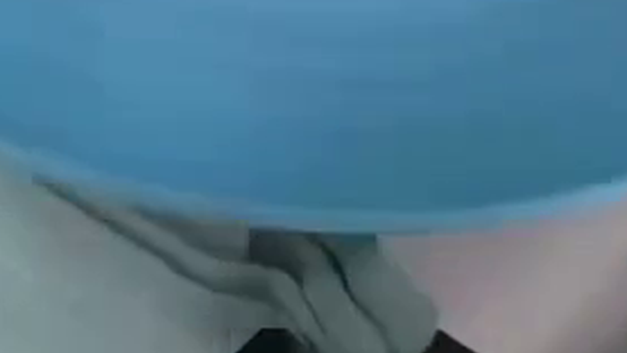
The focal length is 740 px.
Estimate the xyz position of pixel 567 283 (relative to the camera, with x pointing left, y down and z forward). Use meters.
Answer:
(-0.045, 0.019, 0.131)

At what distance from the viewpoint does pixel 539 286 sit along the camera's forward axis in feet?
0.43

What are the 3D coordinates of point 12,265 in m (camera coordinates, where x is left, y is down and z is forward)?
(0.049, 0.014, 0.116)

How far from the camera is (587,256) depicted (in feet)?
0.43

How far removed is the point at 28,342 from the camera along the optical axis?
4.61 inches

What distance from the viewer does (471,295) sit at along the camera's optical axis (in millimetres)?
131

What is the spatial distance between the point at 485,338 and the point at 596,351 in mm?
21

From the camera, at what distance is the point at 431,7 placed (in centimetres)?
11.1

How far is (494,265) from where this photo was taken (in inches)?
5.12

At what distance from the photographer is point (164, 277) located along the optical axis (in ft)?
0.39

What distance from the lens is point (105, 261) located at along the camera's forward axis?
0.384 feet

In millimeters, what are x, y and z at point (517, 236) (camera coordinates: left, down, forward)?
(-36, 11, 129)

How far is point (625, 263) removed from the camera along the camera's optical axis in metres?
0.13
